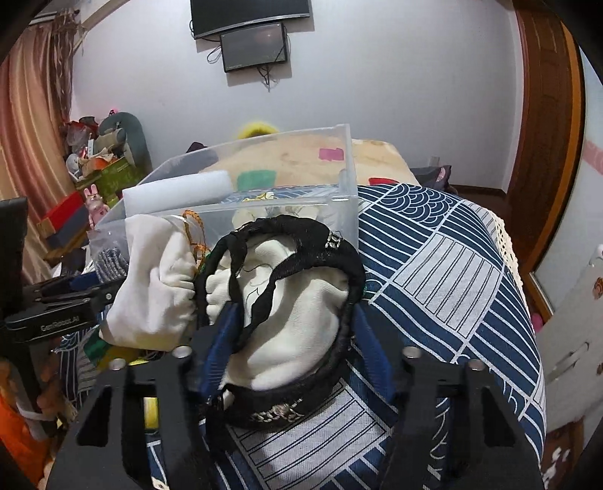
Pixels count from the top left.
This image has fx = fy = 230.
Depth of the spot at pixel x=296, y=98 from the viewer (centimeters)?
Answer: 124.7 centimeters
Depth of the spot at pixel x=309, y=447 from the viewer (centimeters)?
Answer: 9.3 centimeters
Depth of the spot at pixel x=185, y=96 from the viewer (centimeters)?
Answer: 120.4 centimeters
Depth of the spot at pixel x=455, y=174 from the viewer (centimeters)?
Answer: 147.9 centimeters
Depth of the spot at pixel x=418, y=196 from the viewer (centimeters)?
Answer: 22.4 centimeters
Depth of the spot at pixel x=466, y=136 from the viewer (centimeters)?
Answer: 125.4 centimeters
